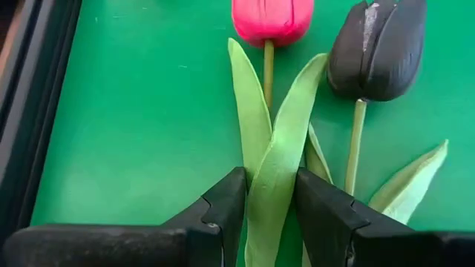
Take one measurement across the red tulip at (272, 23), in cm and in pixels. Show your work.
Physical span ≈ 3.5 cm
Edges: (234, 23), (309, 23)
Span in the image = 309 − 234 = 75 px
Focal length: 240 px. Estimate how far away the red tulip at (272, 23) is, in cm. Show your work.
Distance = focal length × physical span ÷ span in the image = 240 × 3.5 ÷ 75 = 11.2 cm
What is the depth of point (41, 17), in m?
0.14
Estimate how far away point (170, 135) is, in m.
0.12
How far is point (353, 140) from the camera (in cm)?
10.3
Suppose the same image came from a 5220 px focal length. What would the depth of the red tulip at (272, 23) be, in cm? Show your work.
Distance = focal length × physical span ÷ span in the image = 5220 × 3.5 ÷ 75 = 243.6 cm
